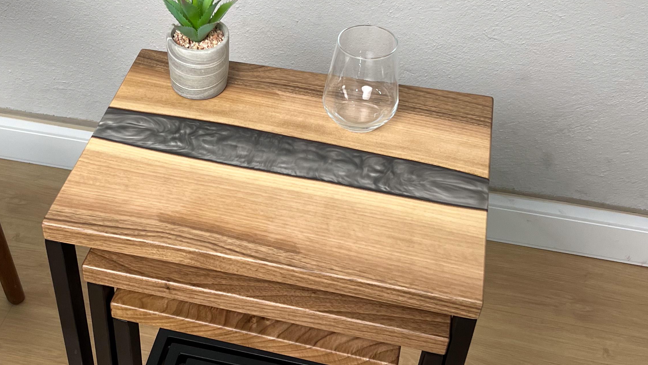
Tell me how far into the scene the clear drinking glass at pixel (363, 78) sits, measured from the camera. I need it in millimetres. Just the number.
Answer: 1187
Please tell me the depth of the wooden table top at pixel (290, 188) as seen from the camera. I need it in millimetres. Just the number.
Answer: 1161
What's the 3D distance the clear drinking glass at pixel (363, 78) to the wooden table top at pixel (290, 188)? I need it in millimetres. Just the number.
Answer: 142
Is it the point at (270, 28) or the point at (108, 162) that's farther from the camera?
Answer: point at (270, 28)
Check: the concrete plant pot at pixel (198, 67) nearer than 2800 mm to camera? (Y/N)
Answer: Y
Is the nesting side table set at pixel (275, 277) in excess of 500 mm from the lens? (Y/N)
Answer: Y
